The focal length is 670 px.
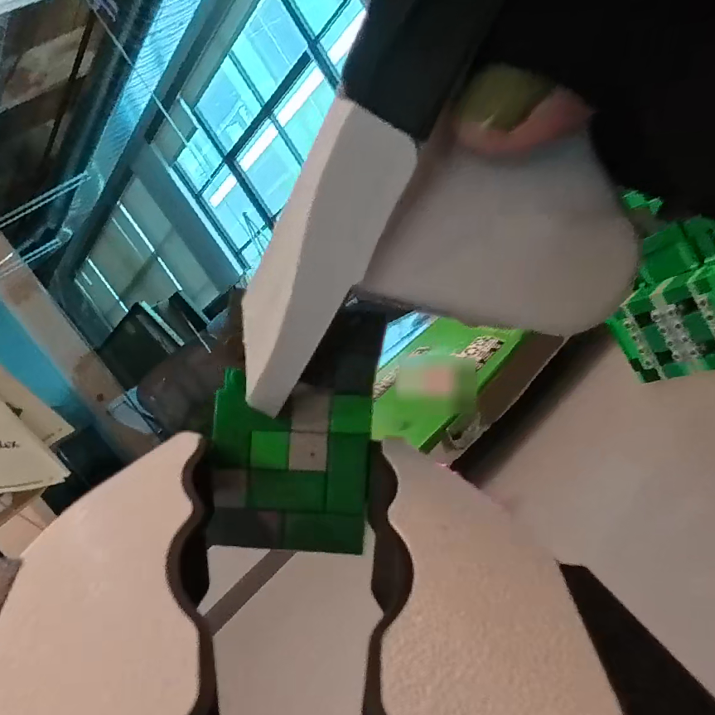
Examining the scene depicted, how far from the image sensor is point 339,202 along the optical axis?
0.111 metres

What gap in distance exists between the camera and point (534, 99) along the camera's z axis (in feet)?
0.358

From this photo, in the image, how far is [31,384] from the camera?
3900 millimetres

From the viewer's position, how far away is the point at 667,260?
37.1cm

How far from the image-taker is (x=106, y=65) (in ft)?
16.534

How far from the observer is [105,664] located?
6.9 centimetres

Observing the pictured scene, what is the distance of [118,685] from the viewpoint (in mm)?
67
